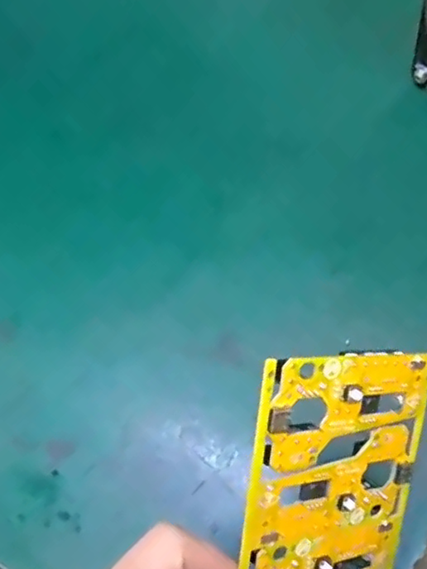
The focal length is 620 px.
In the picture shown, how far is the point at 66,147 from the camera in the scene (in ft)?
1.299

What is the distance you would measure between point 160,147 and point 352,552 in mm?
259

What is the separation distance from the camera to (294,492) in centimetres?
21.1

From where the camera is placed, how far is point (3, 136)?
401 mm

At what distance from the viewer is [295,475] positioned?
21.0cm

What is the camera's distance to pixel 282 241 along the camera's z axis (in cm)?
35.1

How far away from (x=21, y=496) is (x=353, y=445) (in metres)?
0.180

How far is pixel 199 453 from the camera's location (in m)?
0.307

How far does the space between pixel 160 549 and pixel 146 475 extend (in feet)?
0.367

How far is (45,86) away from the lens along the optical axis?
417 mm

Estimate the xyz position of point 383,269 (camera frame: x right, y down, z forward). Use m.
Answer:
(0.093, -0.008, 0.333)

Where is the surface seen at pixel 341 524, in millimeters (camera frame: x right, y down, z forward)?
(49, 93, 225)

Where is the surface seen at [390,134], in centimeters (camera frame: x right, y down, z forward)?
(10.4, -8.5, 36.8)

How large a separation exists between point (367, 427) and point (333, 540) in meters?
0.047

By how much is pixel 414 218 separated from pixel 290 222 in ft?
0.224

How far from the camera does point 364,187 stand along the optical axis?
1.163ft

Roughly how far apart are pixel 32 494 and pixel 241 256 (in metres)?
0.165

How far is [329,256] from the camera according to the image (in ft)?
1.125
